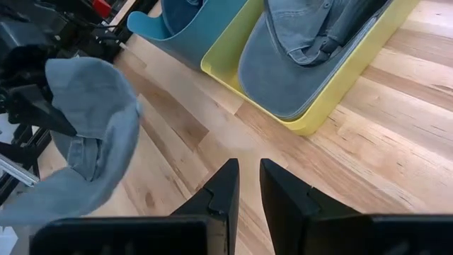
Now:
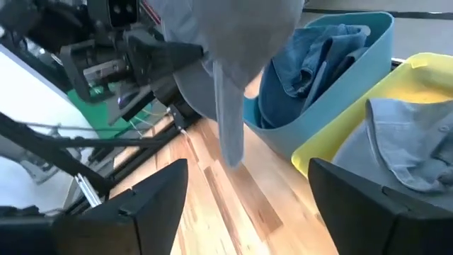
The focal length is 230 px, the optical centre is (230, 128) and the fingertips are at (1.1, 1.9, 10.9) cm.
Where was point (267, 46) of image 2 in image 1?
out of view
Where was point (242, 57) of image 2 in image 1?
out of view
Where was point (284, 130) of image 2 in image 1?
[184, 36]
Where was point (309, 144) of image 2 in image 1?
[216, 48]
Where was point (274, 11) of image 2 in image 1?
out of view
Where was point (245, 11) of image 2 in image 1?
out of view
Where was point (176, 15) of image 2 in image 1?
out of view
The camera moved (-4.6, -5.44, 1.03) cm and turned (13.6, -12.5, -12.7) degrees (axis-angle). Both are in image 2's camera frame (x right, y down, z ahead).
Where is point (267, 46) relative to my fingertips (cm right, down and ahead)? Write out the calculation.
Same point in image 1: out of view, so can't triangulate
Estimated depth ≈ 13.8 cm
Right of the camera = (x - centre x) × depth / focal length = (267 - 230) × 13.8 / 230 = 2.2 cm
Down from the camera = (y - centre y) × depth / focal length = (46 - 128) × 13.8 / 230 = -4.9 cm
From the fingertips = (right, down, depth) - fingertips = (2.2, -4.9, 13.8) - (1.1, 1.9, 10.9) = (1.1, -6.8, 2.9) cm
Between the fingers? no
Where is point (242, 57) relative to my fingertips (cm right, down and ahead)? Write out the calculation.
Same point in image 1: out of view, so can't triangulate
Estimated depth ≈ 13.8 cm
Right of the camera = (x - centre x) × depth / focal length = (242 - 230) × 13.8 / 230 = 0.7 cm
Down from the camera = (y - centre y) × depth / focal length = (57 - 128) × 13.8 / 230 = -4.3 cm
From the fingertips = (right, down, depth) - fingertips = (0.7, -4.3, 13.8) - (1.1, 1.9, 10.9) = (-0.4, -6.2, 2.9) cm
Between the fingers? no
